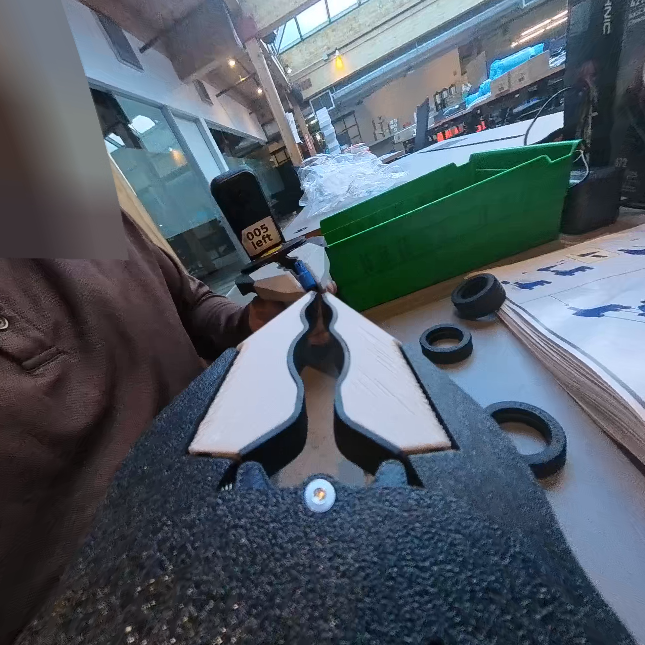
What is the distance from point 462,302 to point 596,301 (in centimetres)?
9.0

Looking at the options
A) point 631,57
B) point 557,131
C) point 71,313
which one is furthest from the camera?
point 557,131

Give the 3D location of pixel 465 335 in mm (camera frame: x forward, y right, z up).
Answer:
(233, 123, -11)

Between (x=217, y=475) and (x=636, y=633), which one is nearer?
(x=217, y=475)

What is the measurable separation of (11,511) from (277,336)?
0.20 meters

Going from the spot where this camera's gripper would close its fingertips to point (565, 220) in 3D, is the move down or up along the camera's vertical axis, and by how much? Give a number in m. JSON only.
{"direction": "up", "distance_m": 0.107}

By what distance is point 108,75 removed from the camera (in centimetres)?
274.8

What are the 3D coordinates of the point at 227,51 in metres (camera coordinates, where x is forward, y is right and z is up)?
(4.020, -1.405, 4.020)

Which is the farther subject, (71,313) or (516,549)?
(71,313)

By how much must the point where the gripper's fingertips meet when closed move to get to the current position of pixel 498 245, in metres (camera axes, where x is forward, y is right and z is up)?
(0.173, 0.212, 0.079)

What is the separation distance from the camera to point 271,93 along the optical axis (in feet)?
13.86

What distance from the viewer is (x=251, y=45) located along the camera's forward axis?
4010mm

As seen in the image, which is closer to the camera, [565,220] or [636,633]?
[636,633]

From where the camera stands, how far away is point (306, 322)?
11.1 cm

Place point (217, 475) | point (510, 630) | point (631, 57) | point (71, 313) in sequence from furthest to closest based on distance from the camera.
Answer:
1. point (631, 57)
2. point (71, 313)
3. point (217, 475)
4. point (510, 630)

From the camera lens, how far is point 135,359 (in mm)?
253

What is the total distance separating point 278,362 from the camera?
0.291 ft

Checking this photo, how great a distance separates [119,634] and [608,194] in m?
0.46

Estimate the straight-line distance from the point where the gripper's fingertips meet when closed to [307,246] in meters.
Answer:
0.10

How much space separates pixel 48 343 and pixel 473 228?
41.4 cm

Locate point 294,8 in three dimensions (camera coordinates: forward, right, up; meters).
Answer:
(3.809, -0.395, 4.419)

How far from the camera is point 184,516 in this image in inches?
1.91

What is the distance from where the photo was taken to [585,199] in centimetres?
29.6

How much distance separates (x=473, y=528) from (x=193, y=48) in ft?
19.62

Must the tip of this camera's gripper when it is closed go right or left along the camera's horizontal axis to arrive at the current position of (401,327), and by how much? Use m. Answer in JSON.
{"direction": "right", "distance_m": 0.089}

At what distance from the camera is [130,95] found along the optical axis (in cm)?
301.4

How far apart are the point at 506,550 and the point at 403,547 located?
0.056 ft
